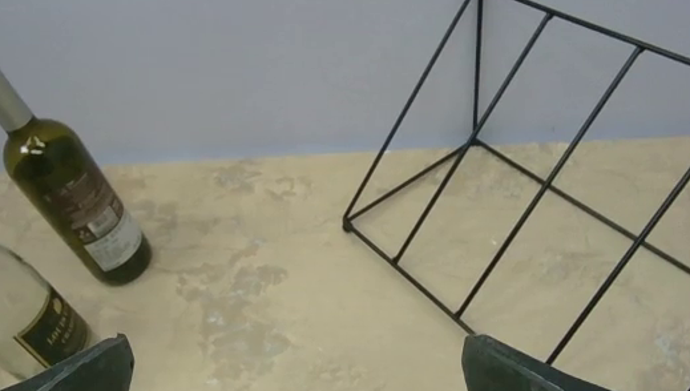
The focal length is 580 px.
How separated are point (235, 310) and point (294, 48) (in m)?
0.293

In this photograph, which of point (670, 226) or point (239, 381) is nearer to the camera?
point (239, 381)

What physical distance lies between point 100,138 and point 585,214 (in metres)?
0.620

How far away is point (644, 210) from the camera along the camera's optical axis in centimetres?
59.8

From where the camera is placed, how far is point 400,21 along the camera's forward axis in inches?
23.83

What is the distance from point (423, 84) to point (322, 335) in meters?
0.274

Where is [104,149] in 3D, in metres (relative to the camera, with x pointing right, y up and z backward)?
(-0.342, 0.065, -0.795)

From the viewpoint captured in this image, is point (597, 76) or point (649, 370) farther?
point (597, 76)

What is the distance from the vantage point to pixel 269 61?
0.659 metres

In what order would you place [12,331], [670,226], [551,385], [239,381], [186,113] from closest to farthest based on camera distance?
[551,385] → [12,331] → [239,381] → [670,226] → [186,113]

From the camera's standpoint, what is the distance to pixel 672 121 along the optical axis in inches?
25.58

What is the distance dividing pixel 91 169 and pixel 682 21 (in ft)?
1.939

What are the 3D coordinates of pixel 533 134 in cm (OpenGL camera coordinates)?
(21.8, 7.0, -68.8)

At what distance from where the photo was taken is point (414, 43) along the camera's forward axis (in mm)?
621

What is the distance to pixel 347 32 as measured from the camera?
24.42 inches

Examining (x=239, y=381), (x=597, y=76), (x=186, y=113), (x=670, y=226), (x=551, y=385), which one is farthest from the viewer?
(x=186, y=113)

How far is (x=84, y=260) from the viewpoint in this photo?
0.605m

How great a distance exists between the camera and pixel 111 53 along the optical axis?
674 mm

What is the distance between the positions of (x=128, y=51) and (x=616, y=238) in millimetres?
570

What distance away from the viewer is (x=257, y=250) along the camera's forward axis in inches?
25.48

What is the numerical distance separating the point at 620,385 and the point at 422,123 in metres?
0.347

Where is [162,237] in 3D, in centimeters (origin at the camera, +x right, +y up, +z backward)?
(-22.2, -5.1, -68.7)

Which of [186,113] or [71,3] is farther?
[186,113]
